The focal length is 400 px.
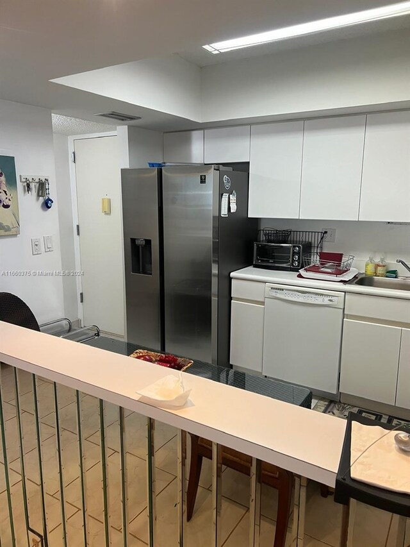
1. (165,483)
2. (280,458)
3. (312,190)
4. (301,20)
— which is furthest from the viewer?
(312,190)

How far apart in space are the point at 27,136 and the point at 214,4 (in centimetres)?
201

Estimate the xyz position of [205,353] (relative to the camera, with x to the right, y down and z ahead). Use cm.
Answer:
(1, 67, 335)

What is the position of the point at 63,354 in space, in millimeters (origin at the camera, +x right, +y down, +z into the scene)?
(-476, 272, 1333)

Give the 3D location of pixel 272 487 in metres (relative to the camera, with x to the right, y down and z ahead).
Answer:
(0.28, 0.90, 1.67)

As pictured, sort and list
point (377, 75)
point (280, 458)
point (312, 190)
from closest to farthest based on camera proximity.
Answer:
point (280, 458) < point (377, 75) < point (312, 190)

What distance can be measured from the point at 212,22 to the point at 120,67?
141 cm

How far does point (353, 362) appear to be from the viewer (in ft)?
9.50

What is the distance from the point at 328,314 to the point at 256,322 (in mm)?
611

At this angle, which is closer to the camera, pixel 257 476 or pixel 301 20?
pixel 257 476

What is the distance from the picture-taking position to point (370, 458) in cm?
78

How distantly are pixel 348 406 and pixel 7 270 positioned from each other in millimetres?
2691

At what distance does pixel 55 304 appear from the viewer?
10.4 feet

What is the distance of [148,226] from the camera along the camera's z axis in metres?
3.46

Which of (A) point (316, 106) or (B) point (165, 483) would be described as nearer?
(B) point (165, 483)

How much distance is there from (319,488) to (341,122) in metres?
2.58

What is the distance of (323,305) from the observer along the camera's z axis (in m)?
2.94

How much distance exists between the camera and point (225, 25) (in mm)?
1385

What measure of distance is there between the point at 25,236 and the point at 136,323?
1319mm

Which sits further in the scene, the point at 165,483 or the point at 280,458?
the point at 165,483

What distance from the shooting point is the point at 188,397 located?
3.33 feet

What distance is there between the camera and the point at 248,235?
361 cm

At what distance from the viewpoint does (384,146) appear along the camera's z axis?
2836 millimetres
